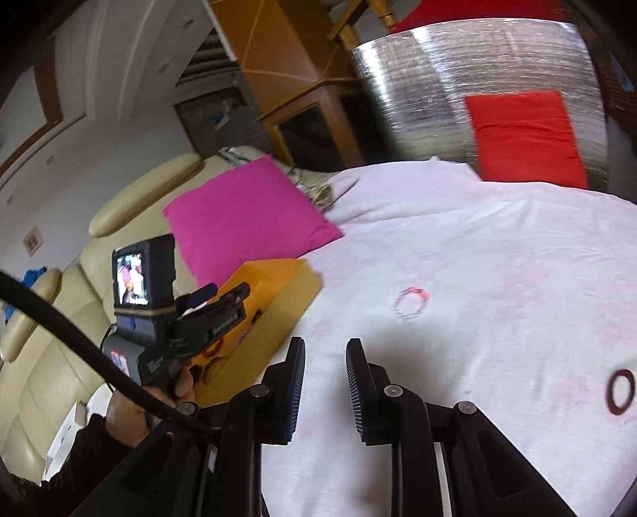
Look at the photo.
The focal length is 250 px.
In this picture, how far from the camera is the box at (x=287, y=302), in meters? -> ~0.362m
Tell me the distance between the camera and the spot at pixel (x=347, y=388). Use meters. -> ~0.237m
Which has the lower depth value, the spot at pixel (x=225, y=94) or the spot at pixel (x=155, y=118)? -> the spot at pixel (x=155, y=118)
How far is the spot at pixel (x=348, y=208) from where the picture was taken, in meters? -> ~0.639m
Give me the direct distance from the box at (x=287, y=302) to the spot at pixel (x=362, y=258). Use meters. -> ~0.172m
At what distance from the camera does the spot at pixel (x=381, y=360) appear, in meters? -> ~0.260m
